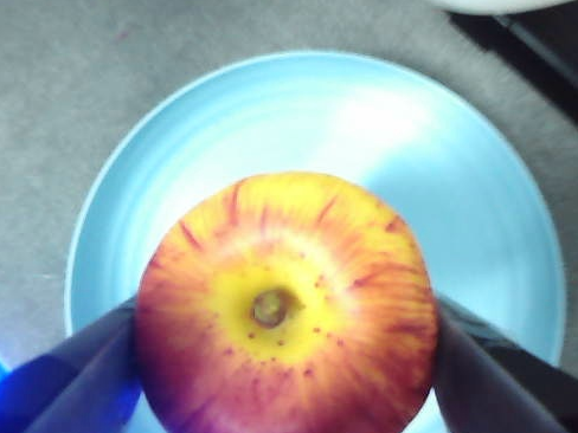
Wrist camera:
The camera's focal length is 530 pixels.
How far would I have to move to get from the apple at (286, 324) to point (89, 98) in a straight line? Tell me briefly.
Around 0.190 metres.
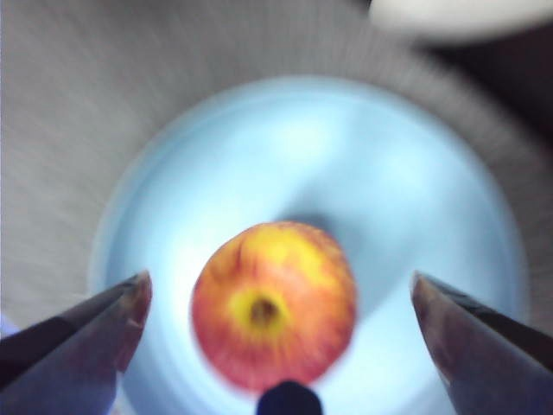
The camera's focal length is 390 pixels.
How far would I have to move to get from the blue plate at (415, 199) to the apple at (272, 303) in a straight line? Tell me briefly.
Around 0.104 metres.
